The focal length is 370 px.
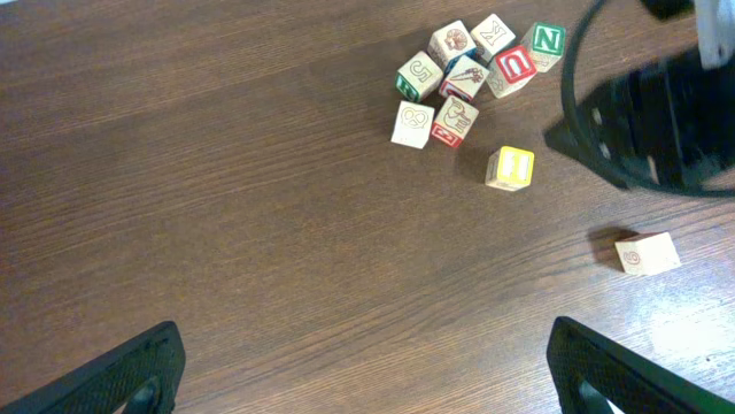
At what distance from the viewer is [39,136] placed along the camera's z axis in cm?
34.3

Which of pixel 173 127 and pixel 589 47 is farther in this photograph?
pixel 589 47

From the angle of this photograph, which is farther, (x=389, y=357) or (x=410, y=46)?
(x=410, y=46)

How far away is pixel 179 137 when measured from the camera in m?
0.347

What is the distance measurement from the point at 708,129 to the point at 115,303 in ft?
1.428

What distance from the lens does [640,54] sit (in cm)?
37.7

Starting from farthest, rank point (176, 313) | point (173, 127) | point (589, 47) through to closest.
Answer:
point (589, 47)
point (173, 127)
point (176, 313)

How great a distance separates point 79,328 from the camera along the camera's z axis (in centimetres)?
32.0

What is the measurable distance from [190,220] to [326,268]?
0.132m

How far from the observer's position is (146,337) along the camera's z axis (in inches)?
3.14

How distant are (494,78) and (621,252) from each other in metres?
0.198

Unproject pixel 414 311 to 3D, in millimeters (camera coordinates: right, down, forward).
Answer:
(40, 92, 332)

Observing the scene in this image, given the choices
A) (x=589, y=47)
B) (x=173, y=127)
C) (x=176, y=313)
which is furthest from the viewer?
(x=589, y=47)

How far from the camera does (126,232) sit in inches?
13.12

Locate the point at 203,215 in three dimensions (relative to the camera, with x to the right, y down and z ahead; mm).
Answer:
(-150, 7, 338)

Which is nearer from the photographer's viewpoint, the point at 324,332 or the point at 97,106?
the point at 324,332

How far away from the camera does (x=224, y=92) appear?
355 millimetres

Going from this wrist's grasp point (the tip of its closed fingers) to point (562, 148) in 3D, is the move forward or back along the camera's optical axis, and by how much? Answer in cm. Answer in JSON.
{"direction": "forward", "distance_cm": 17.3}

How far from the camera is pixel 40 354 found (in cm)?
31.5

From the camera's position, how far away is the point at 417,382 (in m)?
0.324

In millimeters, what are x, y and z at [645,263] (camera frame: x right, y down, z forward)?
(236, 48, 314)

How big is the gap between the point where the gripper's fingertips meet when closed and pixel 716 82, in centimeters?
21.9

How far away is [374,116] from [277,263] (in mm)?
164

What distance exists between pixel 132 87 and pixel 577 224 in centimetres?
44.1

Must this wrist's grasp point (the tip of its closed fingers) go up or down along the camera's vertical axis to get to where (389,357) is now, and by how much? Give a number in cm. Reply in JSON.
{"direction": "down", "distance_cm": 9.7}

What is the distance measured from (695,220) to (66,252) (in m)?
0.585

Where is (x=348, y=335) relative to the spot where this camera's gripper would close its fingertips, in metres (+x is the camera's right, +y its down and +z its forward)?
(-0.017, 0.078, 0.232)
